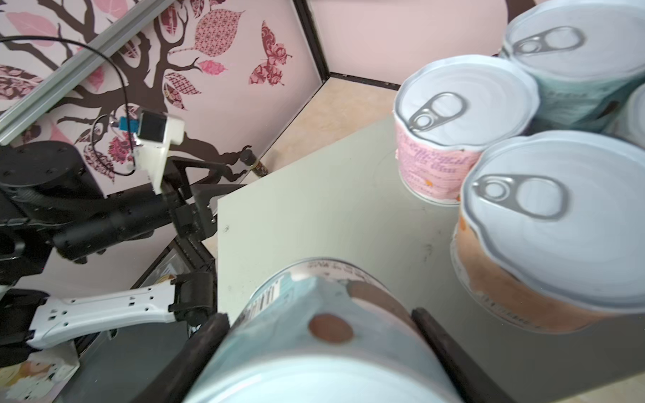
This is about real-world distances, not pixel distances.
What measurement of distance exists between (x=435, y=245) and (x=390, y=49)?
27.78 inches

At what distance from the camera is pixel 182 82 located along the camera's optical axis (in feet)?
1.983

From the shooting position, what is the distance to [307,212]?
21.4 cm

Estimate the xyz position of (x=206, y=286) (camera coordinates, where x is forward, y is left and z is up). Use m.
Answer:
(0.485, 0.232, -0.157)

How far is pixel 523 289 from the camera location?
0.319 ft

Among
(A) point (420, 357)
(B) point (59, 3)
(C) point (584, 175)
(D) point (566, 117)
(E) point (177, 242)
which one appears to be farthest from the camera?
(E) point (177, 242)

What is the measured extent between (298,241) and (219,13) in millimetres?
676

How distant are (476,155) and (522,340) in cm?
9.5

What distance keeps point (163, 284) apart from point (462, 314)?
0.502 metres

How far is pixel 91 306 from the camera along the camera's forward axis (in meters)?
0.414

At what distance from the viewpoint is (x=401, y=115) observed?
15.1cm

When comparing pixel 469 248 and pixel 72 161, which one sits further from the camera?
pixel 72 161

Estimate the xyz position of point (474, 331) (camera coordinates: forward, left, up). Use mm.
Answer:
(140, -85, -68)

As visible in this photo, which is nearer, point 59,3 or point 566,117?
point 566,117

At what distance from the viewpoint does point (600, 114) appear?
136 millimetres

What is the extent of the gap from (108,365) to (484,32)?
118.5 cm

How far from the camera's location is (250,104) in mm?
768

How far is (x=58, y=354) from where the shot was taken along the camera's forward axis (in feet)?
2.023

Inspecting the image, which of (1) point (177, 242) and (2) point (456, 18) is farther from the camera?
(1) point (177, 242)

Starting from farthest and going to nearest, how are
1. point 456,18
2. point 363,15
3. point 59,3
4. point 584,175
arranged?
point 363,15 > point 456,18 > point 59,3 > point 584,175

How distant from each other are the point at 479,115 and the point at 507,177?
0.041m

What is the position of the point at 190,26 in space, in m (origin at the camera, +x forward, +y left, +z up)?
(0.565, 0.327, 0.406)

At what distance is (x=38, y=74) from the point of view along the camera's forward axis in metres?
0.427
